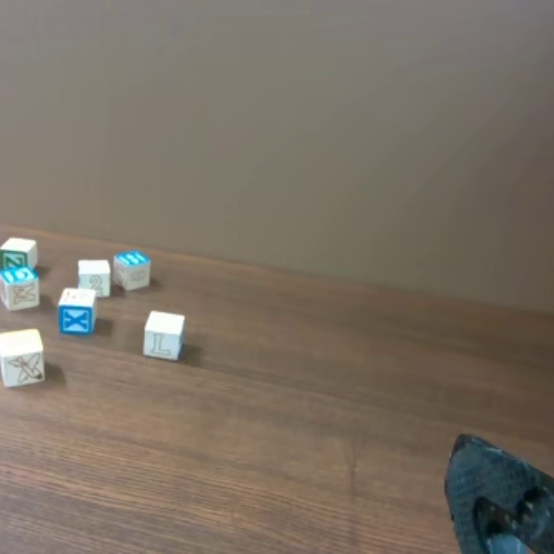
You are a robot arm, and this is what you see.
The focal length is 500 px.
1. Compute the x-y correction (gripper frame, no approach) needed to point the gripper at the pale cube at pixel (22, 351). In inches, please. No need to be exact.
Left 5 in; down 5 in
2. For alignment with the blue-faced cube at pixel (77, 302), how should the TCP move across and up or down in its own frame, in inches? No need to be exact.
Left 5 in; down 5 in
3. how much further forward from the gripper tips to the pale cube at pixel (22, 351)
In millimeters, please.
Approx. 241 mm
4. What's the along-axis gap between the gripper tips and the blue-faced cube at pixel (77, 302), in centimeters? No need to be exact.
Approx. 32 cm
